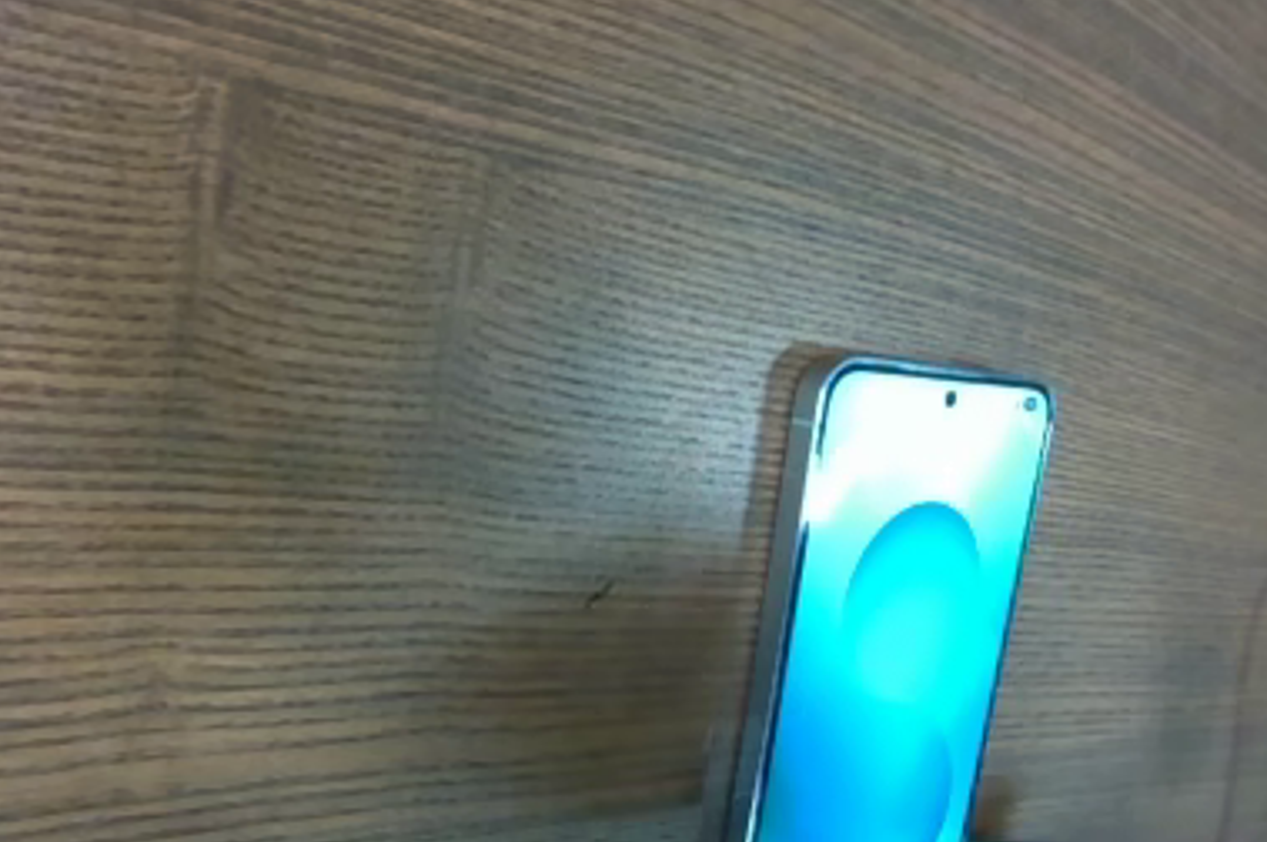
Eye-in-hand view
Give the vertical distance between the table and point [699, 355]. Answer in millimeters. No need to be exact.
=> 0 millimeters
